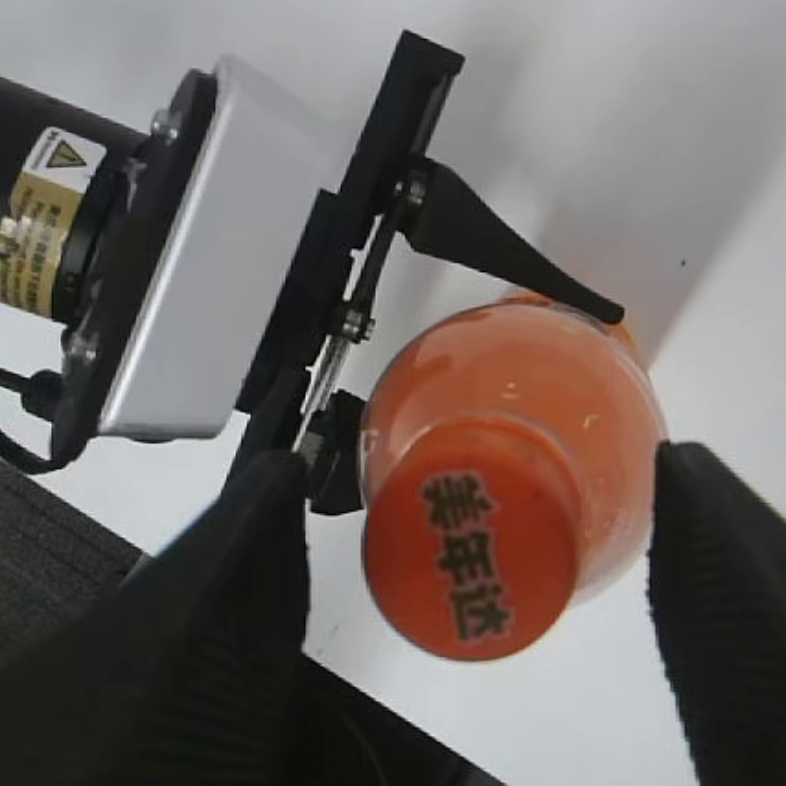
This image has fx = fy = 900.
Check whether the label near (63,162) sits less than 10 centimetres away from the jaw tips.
no
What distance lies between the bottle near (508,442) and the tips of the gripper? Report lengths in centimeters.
Something like 1.1 centimetres.
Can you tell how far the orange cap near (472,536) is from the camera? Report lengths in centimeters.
I'd estimate 12.0 centimetres.
